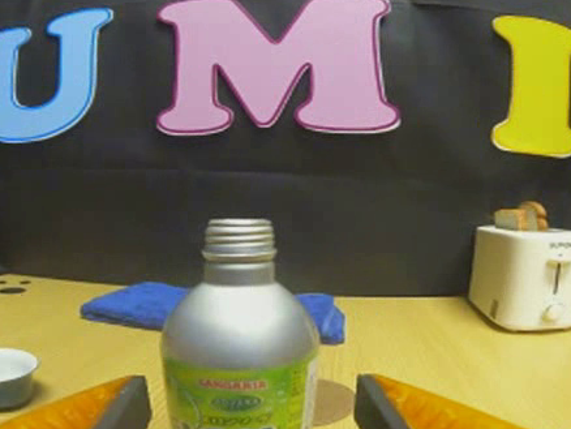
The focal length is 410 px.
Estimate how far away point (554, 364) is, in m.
0.338
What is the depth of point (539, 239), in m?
0.418
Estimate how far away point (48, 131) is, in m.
0.623
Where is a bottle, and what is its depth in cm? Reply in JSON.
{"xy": [241, 337], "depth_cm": 14.3}
